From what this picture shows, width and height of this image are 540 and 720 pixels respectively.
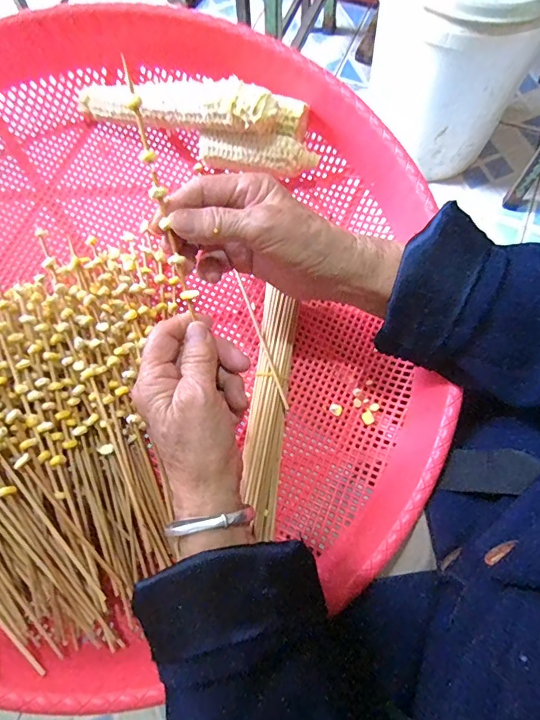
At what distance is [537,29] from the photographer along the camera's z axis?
627 mm

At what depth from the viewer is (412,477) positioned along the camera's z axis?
0.32m

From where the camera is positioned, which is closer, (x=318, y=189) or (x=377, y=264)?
(x=377, y=264)

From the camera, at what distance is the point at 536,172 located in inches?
31.56

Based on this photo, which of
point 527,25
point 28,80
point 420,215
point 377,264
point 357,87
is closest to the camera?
point 377,264

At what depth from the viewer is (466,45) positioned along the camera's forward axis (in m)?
0.64

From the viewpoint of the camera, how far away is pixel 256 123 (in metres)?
0.36

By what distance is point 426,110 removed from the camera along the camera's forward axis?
78.0 centimetres

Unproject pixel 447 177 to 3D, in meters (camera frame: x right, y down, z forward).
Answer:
(0.366, -0.376, 0.914)

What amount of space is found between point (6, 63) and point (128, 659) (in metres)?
0.48

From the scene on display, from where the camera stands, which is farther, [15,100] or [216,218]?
[15,100]

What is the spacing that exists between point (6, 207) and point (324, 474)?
36.0 centimetres

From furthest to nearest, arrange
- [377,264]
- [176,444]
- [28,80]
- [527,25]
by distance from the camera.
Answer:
[527,25]
[28,80]
[377,264]
[176,444]

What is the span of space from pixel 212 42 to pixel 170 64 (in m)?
0.05

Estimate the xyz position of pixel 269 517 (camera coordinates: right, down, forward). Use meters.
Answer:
(0.000, 0.120, 0.336)

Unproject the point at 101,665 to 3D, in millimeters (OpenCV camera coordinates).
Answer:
(-110, 200, 290)

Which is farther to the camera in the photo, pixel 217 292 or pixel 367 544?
pixel 217 292

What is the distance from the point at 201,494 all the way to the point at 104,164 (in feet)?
1.03

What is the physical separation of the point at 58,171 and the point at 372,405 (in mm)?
350

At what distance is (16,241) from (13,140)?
10.1cm

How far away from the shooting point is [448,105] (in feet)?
2.47

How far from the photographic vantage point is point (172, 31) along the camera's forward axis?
38.0 centimetres

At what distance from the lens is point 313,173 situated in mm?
415
